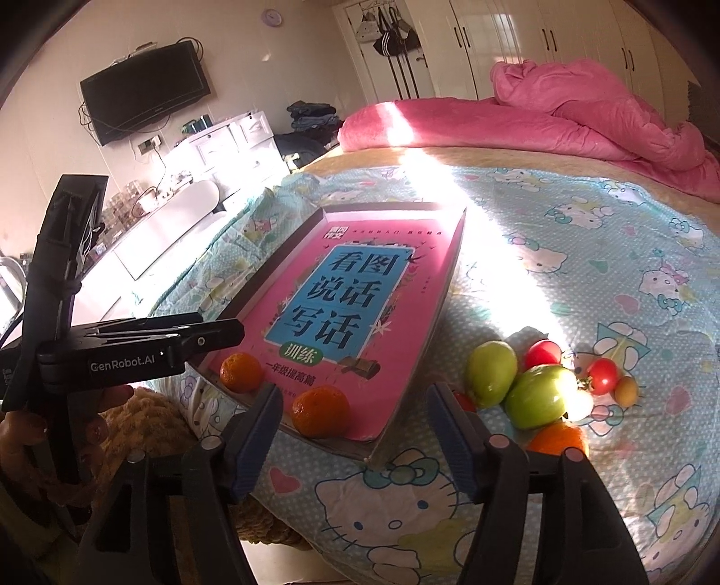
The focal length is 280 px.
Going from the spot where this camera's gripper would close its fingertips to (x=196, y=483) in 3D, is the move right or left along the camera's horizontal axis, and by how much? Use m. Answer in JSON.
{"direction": "left", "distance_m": 0.044}

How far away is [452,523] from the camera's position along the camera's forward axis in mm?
128

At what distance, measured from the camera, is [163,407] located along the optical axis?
253 millimetres

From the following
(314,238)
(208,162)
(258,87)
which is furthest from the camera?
(258,87)

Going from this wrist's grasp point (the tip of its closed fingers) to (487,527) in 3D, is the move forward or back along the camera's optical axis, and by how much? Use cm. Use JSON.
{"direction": "back", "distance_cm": 8.8}

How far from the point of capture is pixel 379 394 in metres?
0.204

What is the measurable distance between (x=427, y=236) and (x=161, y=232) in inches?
45.34

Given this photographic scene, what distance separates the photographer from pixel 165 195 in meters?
0.996

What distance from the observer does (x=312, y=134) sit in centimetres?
170.1

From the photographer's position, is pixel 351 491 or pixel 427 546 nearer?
pixel 427 546

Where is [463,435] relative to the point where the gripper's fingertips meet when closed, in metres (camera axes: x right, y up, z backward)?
(0.032, -0.001, 0.053)

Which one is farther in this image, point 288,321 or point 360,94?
point 360,94

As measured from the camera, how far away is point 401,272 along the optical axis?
29.3 centimetres

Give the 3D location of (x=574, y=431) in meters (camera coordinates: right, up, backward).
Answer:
(0.134, -0.072, -0.119)

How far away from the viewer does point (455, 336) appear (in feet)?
0.745

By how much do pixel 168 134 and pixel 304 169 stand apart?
3.660 feet

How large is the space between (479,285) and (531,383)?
13.3cm

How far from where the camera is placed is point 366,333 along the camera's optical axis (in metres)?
0.249

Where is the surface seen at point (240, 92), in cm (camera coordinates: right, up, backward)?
(-83.4, 158.5, -136.0)

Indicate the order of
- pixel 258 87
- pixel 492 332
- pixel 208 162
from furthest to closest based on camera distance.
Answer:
1. pixel 258 87
2. pixel 208 162
3. pixel 492 332

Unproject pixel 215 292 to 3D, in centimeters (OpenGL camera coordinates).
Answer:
(-21.1, 3.4, -37.5)

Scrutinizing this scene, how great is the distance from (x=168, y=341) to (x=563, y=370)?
0.722 feet

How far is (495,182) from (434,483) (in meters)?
0.473

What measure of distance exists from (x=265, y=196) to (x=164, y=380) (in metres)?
0.450

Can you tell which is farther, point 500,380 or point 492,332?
point 492,332

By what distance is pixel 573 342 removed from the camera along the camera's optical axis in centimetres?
18.3

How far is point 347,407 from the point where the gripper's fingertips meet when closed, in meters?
0.056
